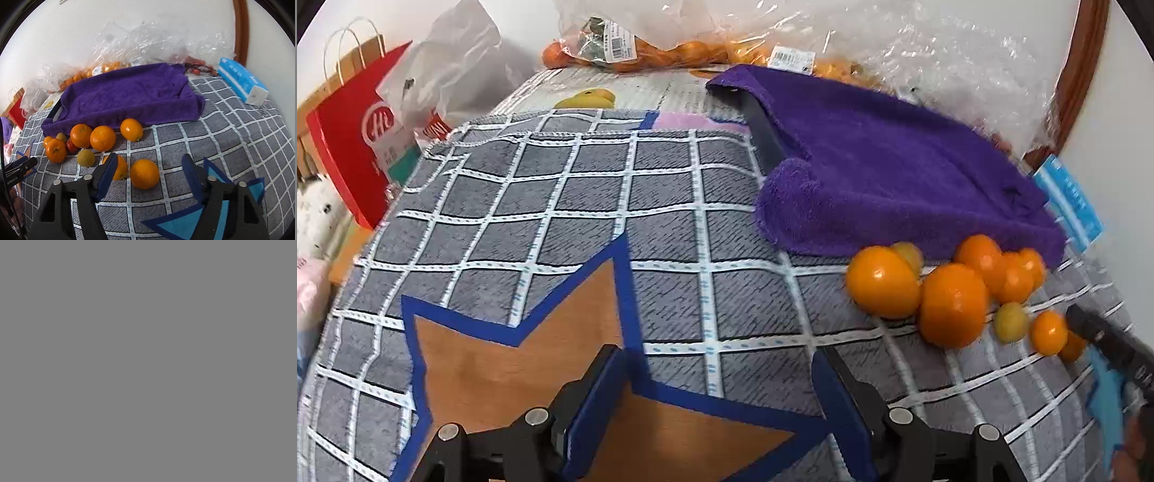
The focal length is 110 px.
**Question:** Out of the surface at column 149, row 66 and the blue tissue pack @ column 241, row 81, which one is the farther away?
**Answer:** surface at column 149, row 66

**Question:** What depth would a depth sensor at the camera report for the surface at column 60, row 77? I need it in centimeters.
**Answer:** 31.8

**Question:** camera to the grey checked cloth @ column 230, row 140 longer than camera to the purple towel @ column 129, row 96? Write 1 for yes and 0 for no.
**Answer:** 0

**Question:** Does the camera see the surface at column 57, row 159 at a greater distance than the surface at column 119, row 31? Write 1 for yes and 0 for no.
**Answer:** 0

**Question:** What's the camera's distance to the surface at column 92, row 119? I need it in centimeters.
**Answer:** 17.0

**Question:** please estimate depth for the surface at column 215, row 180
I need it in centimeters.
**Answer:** 6.8

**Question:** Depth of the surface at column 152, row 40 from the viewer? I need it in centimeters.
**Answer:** 28.1

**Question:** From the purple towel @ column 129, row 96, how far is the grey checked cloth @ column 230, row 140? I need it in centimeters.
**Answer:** 21.9

